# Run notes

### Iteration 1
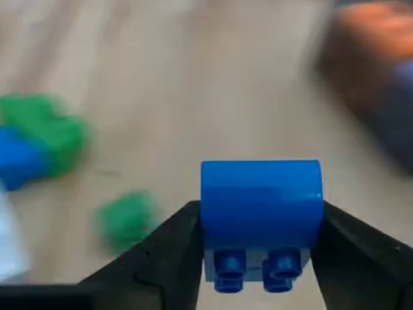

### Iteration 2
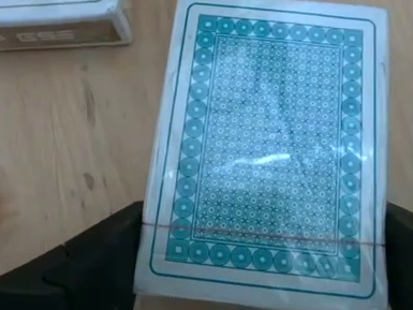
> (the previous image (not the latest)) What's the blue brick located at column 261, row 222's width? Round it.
roughly 3 centimeters
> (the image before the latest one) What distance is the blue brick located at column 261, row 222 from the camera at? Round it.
About 9 centimeters from the camera.
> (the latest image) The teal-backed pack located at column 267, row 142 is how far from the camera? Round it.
Its depth is about 9 centimeters.
